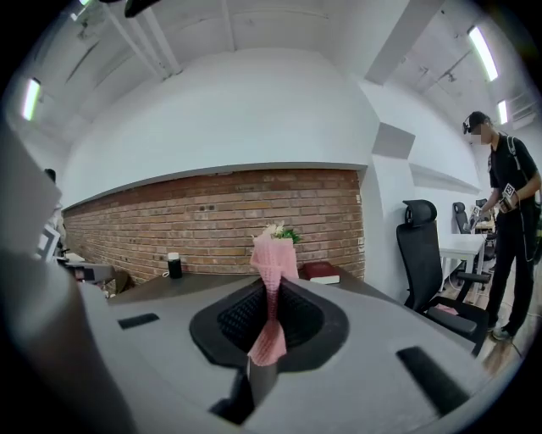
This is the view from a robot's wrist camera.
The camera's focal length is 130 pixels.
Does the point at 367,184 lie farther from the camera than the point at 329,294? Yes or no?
yes
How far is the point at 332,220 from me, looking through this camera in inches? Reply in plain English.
Roughly 32 inches.
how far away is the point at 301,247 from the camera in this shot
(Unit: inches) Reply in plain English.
31 inches from the camera.
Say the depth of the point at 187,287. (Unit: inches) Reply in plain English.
21 inches from the camera.
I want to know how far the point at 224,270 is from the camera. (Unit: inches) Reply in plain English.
Somewhere near 30 inches.
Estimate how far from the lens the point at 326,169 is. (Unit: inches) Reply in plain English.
Close to 33 inches.
